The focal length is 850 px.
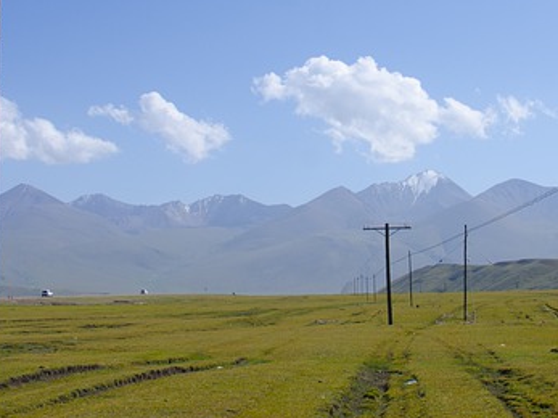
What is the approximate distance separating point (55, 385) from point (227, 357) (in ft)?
51.7

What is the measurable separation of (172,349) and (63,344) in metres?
12.1

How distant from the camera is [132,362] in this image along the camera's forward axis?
53785 millimetres

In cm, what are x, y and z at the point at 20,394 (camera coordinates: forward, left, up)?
(3933, 1097, -789)

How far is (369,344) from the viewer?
65.5 metres

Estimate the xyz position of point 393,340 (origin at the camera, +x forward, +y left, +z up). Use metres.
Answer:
(71.21, -9.67, -10.79)

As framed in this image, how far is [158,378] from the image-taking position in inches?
1784

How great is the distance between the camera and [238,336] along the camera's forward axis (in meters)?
81.0

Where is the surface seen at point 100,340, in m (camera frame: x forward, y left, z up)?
(77.89, 15.16, -11.19)

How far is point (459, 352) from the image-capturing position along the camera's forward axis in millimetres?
55891

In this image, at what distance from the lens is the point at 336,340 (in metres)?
70.7

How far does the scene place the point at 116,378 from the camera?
4457 centimetres

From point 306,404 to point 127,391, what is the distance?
1003 centimetres

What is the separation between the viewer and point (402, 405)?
111ft

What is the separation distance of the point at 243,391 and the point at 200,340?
3934 cm

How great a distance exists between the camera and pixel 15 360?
56544mm

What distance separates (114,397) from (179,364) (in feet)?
53.3
